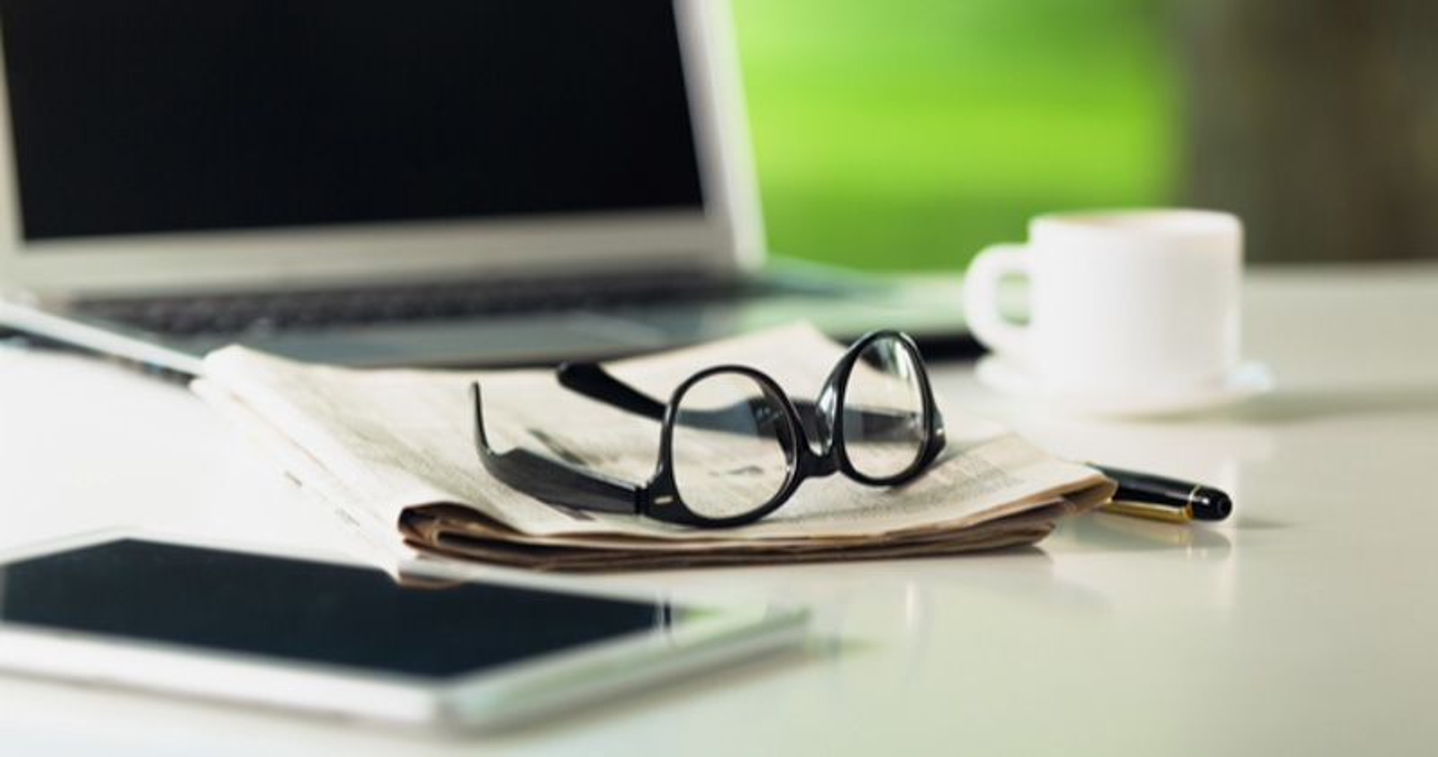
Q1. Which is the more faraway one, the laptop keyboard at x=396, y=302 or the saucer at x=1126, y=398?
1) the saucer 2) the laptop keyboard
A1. 2

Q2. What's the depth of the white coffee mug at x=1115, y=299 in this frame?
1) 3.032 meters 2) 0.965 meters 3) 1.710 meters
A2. 2

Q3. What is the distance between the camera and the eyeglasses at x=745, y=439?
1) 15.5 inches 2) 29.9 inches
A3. 2

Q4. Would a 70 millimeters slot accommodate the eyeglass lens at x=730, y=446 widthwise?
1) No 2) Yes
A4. 2

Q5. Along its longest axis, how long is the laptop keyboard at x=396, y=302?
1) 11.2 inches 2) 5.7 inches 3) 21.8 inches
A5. 1

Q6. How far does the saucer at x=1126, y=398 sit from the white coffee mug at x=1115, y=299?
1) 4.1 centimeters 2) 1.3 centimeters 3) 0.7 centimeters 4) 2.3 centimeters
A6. 1

